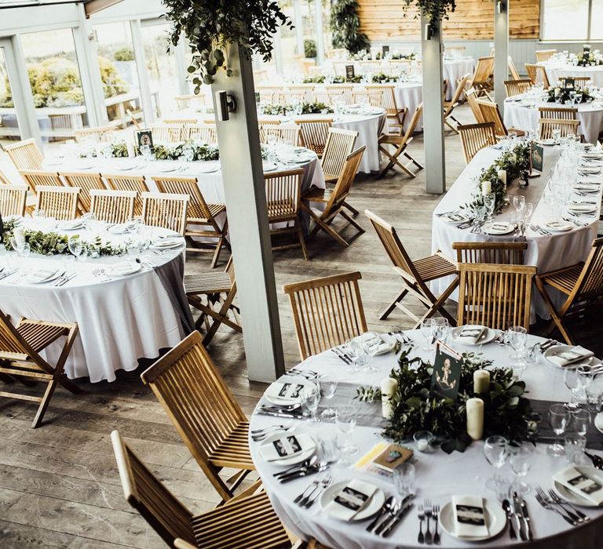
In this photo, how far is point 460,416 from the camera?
3.08 m

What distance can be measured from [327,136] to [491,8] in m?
9.44

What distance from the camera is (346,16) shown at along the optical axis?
60.4ft

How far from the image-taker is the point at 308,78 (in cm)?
1357

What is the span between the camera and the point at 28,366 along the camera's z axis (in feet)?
17.8

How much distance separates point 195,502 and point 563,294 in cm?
323

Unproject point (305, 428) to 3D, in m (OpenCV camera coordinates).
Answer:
(0.02, 0.70, 3.28)

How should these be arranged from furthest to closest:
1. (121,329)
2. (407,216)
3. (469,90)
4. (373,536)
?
(469,90) > (407,216) > (121,329) > (373,536)

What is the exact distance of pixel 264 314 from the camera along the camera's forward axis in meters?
5.17

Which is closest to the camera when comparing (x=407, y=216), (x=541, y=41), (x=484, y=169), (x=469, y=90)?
(x=484, y=169)

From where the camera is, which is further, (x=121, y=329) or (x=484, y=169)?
(x=484, y=169)

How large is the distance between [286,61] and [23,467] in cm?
1424

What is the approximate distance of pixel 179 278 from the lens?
5637mm

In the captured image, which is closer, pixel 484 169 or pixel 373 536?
pixel 373 536

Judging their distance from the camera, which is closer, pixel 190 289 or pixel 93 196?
pixel 190 289

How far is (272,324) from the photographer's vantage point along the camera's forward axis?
518 cm

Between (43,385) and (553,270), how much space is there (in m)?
4.03

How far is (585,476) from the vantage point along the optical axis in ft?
9.17

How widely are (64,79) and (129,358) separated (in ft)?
23.9

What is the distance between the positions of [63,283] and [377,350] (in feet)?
8.61

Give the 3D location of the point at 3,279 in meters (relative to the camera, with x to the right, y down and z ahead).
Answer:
(-2.25, 0.04, 5.48)

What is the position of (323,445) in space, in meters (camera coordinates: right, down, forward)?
(0.09, 0.72, 3.06)

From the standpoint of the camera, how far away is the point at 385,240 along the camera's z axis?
5.71 m
